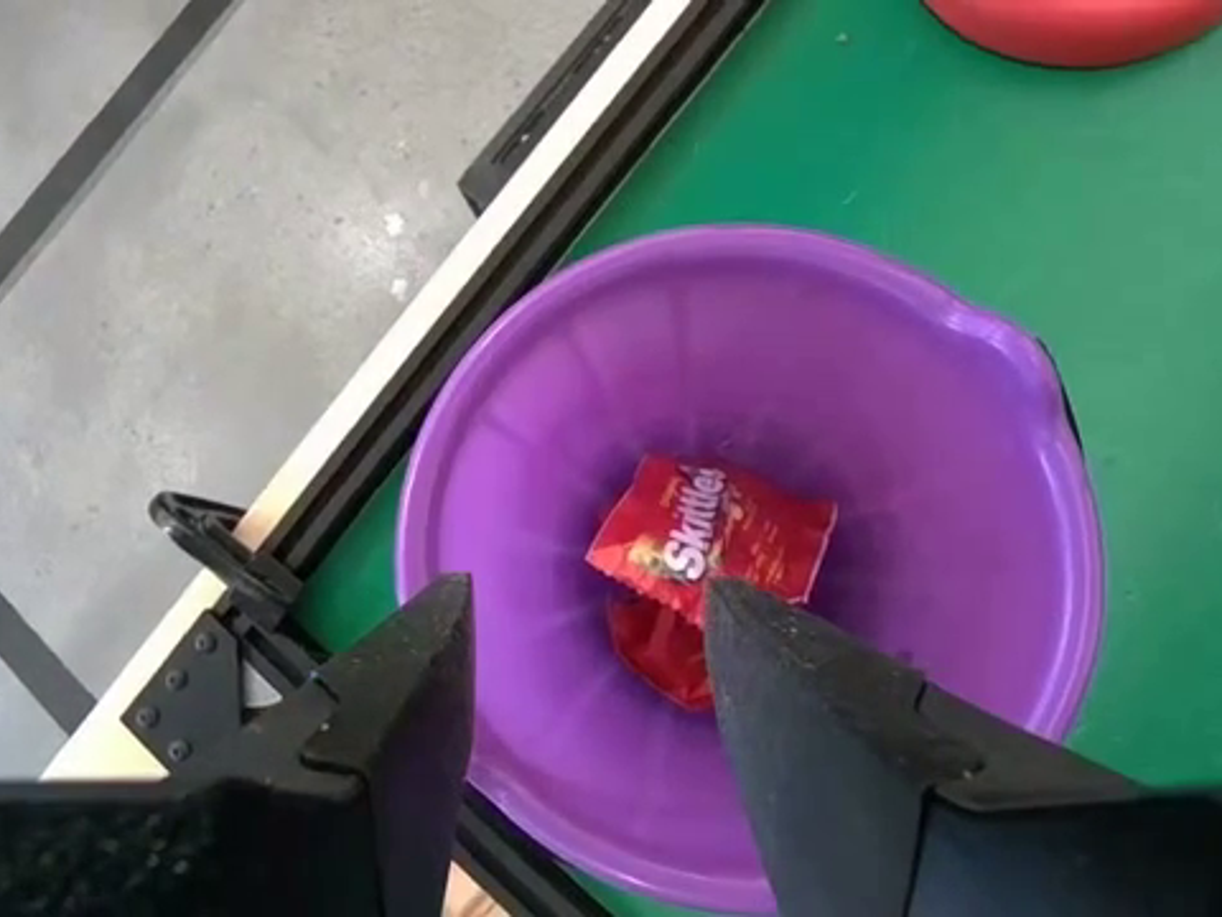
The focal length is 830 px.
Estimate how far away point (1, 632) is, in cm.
135.6
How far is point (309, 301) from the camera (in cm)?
131.4
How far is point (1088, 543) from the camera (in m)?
0.19
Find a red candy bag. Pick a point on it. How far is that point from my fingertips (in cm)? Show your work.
Where the fingertips would meet: pixel (595, 611), depth ~ 11.0 cm
Red candy bag: pixel (701, 523), depth ~ 28.5 cm
Forward = object depth - fingertip depth = 28.5 - 11.0 = 17.5 cm
Right of the fingertips ~ 5.3 cm
Down from the fingertips ~ 0.1 cm
Total distance = sqrt(forward**2 + right**2 + down**2) = sqrt(17.5**2 + 5.3**2 + 0.1**2) = 18.3 cm
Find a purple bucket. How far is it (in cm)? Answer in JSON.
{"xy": [747, 345], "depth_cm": 25.1}
